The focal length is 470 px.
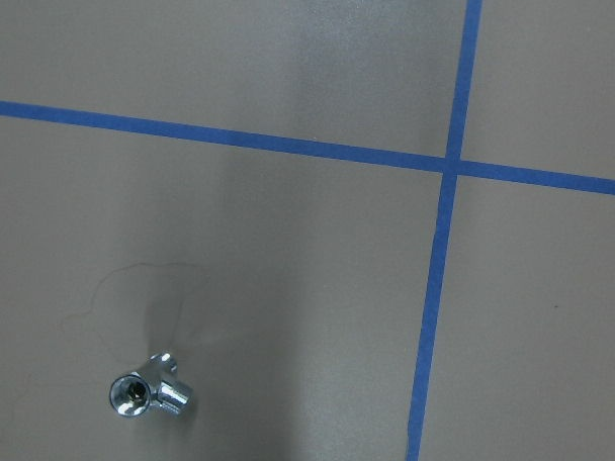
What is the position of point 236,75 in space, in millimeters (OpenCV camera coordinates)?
(-50, -108, 323)

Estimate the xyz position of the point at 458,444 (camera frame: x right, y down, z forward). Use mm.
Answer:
(104, 147, 322)

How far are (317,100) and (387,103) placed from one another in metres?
0.049

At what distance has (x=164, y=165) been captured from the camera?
1.067 ft

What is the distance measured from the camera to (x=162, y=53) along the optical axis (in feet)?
1.063

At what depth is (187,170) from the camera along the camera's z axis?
1.065 feet

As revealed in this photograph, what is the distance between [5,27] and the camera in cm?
32.6

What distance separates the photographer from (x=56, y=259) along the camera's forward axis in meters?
0.328

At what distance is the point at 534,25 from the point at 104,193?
1.047 feet

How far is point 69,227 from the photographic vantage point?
327 millimetres

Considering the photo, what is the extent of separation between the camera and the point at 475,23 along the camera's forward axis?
1.045 feet

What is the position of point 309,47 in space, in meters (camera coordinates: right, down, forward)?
(0.001, -0.127, 0.322)

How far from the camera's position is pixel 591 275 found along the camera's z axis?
0.319 metres

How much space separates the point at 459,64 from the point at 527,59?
0.046 meters

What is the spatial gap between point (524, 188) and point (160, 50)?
0.884 feet

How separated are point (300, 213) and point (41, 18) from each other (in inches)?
9.00

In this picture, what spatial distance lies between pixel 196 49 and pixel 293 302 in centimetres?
18.9

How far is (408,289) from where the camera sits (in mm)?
322
